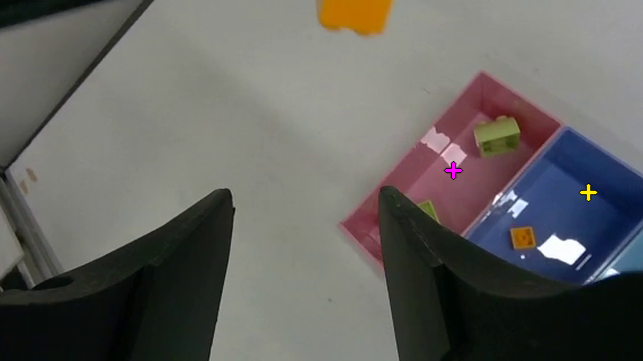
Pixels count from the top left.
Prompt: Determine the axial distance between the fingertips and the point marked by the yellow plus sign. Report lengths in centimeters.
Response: 11.0 centimetres.

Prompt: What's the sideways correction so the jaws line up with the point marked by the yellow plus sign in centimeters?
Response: Right by 21.8 centimetres.

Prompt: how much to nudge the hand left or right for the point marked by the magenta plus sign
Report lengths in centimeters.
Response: Right by 12.3 centimetres.

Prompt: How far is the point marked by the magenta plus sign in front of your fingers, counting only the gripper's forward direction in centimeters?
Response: 15.1 centimetres.

